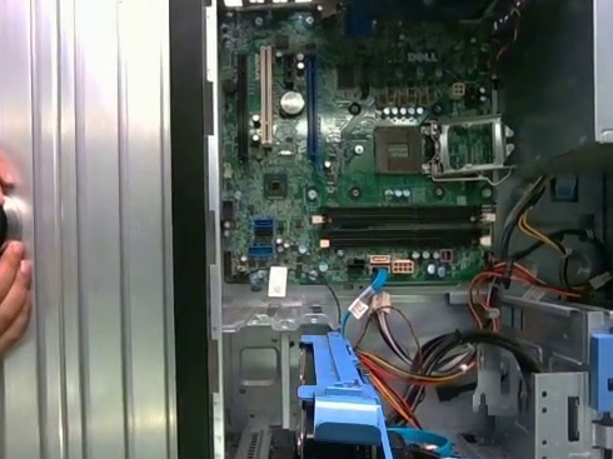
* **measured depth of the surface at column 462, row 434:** 44.6 cm
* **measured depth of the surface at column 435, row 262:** 44.0 cm
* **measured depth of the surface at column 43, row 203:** 45.9 cm
